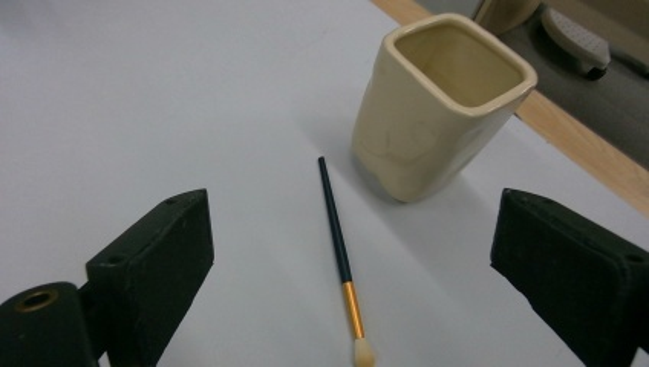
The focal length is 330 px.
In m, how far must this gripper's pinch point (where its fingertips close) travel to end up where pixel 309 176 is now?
0.158

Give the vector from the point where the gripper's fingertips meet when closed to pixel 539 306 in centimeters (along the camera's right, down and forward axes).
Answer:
(4.3, 2.3, -3.3)

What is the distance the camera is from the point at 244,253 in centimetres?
22.6

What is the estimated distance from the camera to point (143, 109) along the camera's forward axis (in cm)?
28.1

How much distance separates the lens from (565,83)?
4.820 ft

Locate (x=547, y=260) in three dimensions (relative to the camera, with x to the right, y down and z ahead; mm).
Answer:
(52, 18, 77)

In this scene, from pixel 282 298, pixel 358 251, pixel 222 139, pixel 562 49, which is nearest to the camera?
pixel 282 298

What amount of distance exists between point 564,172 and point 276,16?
1.129 ft

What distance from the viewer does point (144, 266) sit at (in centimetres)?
6.5

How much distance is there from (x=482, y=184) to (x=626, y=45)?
118.6 centimetres

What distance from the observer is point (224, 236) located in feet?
0.758

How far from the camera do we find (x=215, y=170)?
25.9 centimetres

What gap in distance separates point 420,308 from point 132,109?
0.905 ft

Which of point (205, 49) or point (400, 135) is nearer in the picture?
point (400, 135)

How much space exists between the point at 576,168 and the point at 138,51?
43.7 centimetres

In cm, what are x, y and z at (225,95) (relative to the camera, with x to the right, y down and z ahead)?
(-9.0, -8.0, 30.4)

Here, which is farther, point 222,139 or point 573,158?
point 573,158

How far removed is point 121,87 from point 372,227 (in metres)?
0.248

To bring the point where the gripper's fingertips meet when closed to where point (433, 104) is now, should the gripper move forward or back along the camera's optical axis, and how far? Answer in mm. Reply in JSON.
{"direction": "forward", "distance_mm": 72}

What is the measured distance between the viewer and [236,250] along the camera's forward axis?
0.227 meters

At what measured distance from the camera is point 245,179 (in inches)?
10.15

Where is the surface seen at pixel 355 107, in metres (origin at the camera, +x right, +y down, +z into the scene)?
(0.031, -0.072, 0.319)

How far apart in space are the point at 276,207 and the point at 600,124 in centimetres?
162.2

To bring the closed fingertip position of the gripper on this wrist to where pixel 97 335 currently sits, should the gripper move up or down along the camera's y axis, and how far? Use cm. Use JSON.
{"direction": "down", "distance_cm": 2.2}

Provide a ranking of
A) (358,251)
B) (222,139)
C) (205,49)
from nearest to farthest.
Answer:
(358,251) < (222,139) < (205,49)

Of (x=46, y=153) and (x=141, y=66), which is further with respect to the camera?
(x=141, y=66)

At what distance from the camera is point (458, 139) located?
19.3 centimetres
